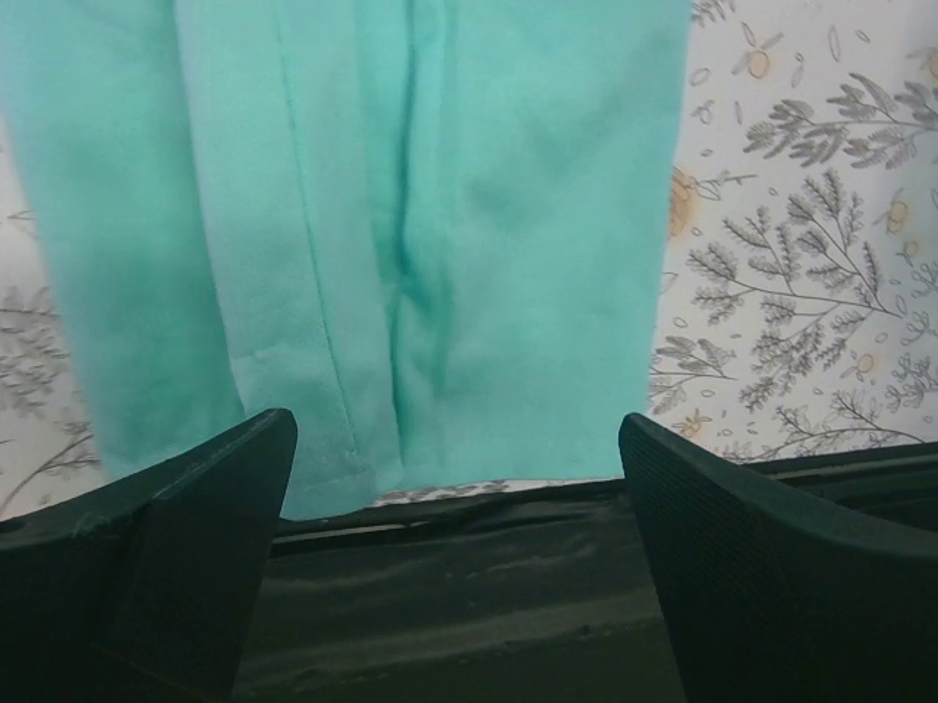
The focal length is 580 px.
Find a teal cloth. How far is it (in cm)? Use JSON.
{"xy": [216, 216], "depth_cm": 14.7}
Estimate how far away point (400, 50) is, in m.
0.183
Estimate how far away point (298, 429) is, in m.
0.163
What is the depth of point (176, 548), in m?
0.090
